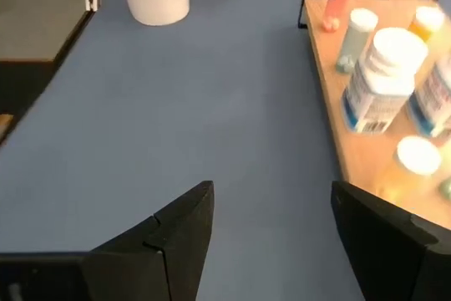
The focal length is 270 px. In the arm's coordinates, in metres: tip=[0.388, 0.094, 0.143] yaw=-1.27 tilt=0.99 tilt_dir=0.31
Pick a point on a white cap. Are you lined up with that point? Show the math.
White cap: at (418, 153)
Going straight down, the gripper lands at: (266, 275)
Error right in the picture: about 0.095 m
Error up in the picture: about 0.051 m
Picture right, in the arm's axes = (cos(yaw), sin(yaw)) = (cos(-1.27), sin(-1.27)) = (0.296, -0.955)
Picture up, in the arm's axes = (-sin(yaw), cos(yaw)) = (0.955, 0.296)
Move = error right * picture right + error up * picture up = 0.095 * (0.296, -0.955) + 0.051 * (0.955, 0.296) = (0.077, -0.076) m
New position = tip + move = (0.388, 0.094) + (0.077, -0.076) = (0.465, 0.018) m
Length of the move = sqrt(0.077^2 + (-0.076)^2) = 0.108 m
Lined up (within 0.02 m)? 0.108 >= 0.02, so no
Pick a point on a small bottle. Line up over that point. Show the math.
Small bottle: at (364, 17)
Going straight down, the gripper lands at: (266, 275)
Error right in the picture: about 0.093 m
Error up in the picture: about 0.203 m
Picture right, in the arm's axes = (cos(yaw), sin(yaw)) = (cos(-1.27), sin(-1.27)) = (0.296, -0.955)
Picture up, in the arm's axes = (-sin(yaw), cos(yaw)) = (0.955, 0.296)
Move = error right * picture right + error up * picture up = 0.093 * (0.296, -0.955) + 0.203 * (0.955, 0.296) = (0.221, -0.029) m
New position = tip + move = (0.388, 0.094) + (0.221, -0.029) = (0.609, 0.065) m
Length of the move = sqrt(0.221^2 + (-0.029)^2) = 0.223 m
Lined up before the move (within 0.02 m)? 0.223 >= 0.02, so no
